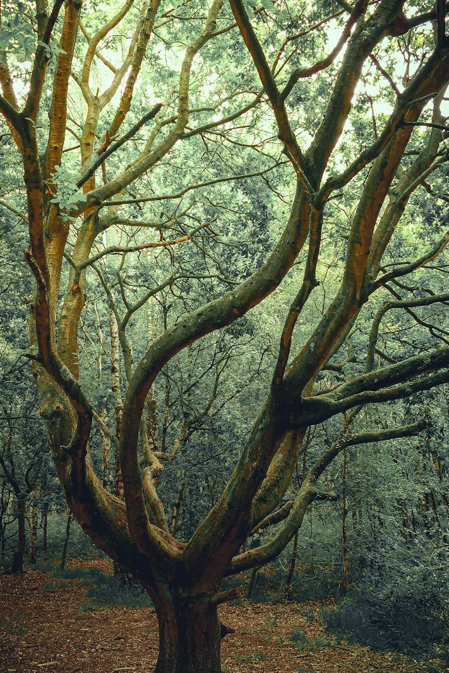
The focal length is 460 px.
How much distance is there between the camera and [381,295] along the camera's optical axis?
1139cm

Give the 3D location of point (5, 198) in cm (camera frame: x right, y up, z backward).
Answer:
(-445, 282, -899)

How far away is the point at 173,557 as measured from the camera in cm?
410

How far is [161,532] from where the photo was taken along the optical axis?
14.6ft

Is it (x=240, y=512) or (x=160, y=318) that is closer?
(x=240, y=512)

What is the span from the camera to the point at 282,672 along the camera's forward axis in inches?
242

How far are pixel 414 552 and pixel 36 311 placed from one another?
8.20m

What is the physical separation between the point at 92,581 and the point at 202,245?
7.58 m

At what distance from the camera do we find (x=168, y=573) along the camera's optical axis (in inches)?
162

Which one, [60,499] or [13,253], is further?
[60,499]

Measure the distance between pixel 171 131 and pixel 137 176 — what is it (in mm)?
731

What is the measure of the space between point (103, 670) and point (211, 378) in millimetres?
5880

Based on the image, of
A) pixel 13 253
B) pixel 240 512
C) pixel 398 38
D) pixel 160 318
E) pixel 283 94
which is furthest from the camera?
pixel 160 318

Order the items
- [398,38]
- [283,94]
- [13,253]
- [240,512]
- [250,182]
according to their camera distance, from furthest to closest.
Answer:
[13,253] > [250,182] > [398,38] > [240,512] > [283,94]

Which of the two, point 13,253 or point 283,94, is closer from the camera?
point 283,94

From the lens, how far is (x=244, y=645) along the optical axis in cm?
720

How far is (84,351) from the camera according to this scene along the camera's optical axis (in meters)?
11.2

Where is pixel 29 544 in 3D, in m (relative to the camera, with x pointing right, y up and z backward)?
(-5.33, -5.63, -12.99)

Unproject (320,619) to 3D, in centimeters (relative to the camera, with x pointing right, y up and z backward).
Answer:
(170, -502, -885)

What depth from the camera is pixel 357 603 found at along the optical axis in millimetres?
9090

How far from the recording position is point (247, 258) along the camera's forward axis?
24.8ft

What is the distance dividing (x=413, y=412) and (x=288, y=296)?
6.47m

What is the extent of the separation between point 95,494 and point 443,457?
768cm
